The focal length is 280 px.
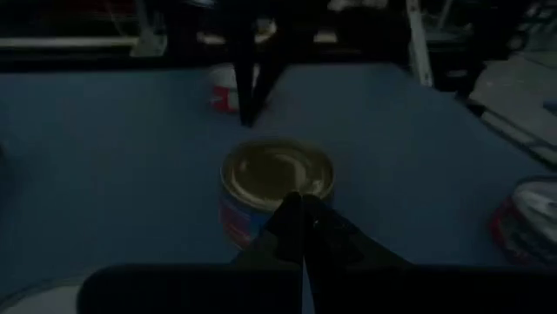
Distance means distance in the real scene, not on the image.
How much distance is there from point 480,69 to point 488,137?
0.342 meters

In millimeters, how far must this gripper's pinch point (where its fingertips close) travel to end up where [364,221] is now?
125

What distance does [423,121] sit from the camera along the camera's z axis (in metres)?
0.347

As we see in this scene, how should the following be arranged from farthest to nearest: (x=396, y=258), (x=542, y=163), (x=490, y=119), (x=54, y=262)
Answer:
(x=490, y=119), (x=542, y=163), (x=54, y=262), (x=396, y=258)

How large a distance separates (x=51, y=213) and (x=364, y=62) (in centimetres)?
49.5

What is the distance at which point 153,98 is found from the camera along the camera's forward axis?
36.2cm

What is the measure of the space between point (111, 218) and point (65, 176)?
0.241ft

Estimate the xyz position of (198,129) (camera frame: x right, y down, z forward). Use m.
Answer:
(-0.089, -0.033, 0.309)

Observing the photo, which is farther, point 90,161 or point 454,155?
point 454,155

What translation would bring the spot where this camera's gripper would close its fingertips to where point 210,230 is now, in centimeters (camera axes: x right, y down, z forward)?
(-6.1, 3.2, 9.3)

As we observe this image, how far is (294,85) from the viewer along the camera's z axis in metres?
0.417

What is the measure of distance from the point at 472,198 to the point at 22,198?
370 millimetres

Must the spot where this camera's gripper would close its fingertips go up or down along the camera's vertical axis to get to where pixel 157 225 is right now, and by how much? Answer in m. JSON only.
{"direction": "down", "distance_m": 0.029}

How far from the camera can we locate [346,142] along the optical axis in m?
0.303

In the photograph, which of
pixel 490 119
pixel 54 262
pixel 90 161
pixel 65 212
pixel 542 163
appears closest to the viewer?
pixel 54 262

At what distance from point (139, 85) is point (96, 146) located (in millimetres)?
148

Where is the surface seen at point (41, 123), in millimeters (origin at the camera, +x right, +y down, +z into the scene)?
(-259, -39, 302)

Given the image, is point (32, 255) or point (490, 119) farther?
point (490, 119)

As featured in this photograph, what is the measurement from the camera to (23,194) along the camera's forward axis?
22.1cm

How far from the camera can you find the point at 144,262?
0.592ft

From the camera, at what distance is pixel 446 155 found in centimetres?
29.2

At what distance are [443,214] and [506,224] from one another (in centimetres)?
4.1

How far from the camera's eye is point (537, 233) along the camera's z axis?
17.9 centimetres

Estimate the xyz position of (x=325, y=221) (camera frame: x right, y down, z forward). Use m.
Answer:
(0.013, 0.018, 0.080)

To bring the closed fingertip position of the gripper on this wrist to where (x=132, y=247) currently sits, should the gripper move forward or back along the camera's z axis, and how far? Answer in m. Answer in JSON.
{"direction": "forward", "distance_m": 0.079}

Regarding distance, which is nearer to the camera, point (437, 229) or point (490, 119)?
point (437, 229)

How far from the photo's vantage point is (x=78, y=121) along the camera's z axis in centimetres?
30.9
